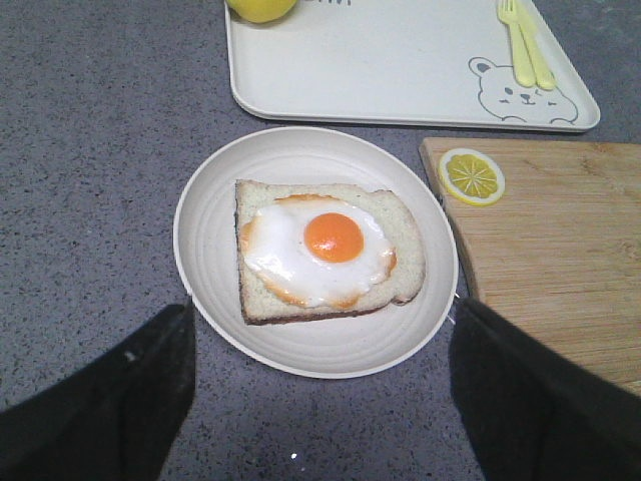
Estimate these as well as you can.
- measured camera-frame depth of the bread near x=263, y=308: 12 in
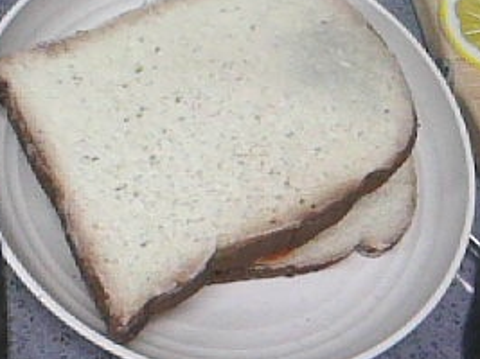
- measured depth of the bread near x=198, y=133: 12 in
